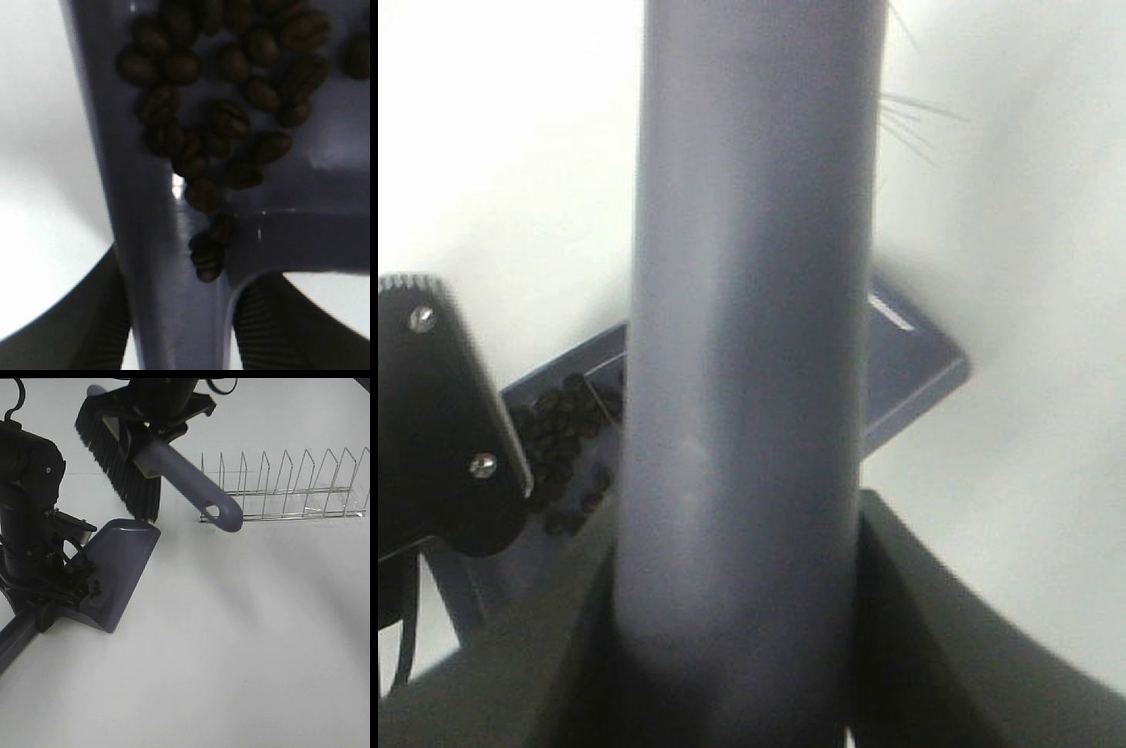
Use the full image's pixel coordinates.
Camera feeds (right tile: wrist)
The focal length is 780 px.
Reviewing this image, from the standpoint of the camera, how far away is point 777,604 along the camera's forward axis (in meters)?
0.089

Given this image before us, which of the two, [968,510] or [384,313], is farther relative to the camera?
[968,510]

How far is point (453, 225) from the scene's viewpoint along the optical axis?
319mm

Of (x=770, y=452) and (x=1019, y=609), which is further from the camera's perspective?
(x=1019, y=609)

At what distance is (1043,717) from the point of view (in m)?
0.066

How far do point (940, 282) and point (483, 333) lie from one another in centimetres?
18.2

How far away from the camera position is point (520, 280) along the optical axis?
0.313 metres

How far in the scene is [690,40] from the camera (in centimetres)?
8.8

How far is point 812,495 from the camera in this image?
0.090m

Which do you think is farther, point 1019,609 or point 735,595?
point 1019,609

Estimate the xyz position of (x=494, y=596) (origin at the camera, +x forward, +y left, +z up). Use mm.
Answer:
(306, 100, -86)

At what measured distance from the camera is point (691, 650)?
0.290 ft

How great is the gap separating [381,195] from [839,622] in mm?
302

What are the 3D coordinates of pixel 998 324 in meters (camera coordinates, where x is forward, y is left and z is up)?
(0.284, -0.089, 0.018)

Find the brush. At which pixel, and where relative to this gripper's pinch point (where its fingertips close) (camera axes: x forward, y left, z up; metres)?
[902,116], offset (0.168, -0.059, 0.123)

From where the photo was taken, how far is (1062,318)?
0.280 m

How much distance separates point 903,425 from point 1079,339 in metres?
0.068

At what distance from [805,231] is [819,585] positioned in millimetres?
41
